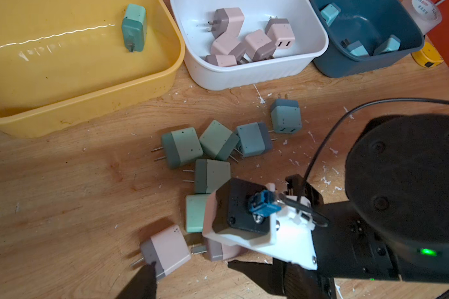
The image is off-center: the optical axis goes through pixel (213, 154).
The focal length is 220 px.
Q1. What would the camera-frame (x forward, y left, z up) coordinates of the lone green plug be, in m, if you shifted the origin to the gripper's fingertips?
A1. (0.208, 0.116, 0.211)

